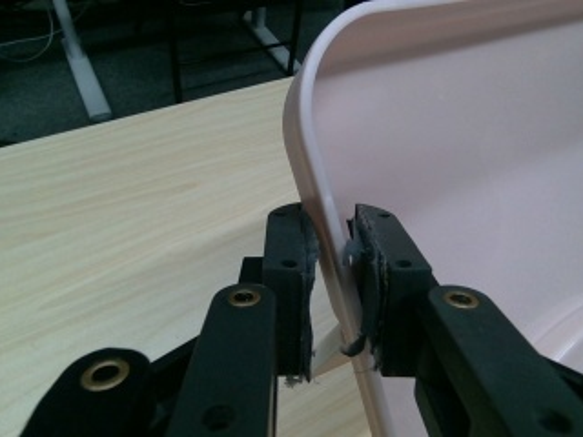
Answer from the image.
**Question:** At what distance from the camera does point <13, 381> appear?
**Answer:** 0.244 metres

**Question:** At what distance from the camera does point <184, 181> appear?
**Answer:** 0.360 metres

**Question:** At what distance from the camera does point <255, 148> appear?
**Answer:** 0.396 metres

